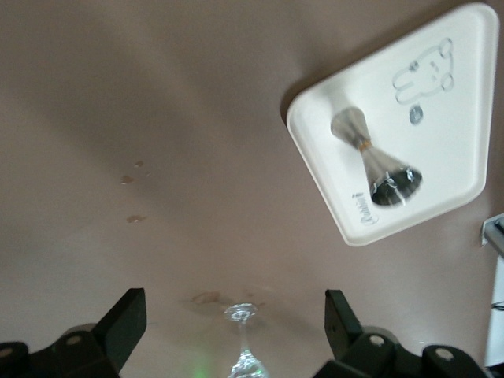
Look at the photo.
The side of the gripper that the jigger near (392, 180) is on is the right.
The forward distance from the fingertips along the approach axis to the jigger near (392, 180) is 11.3 cm.
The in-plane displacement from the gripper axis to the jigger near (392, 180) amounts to 13.3 cm to the right and 6.3 cm up.
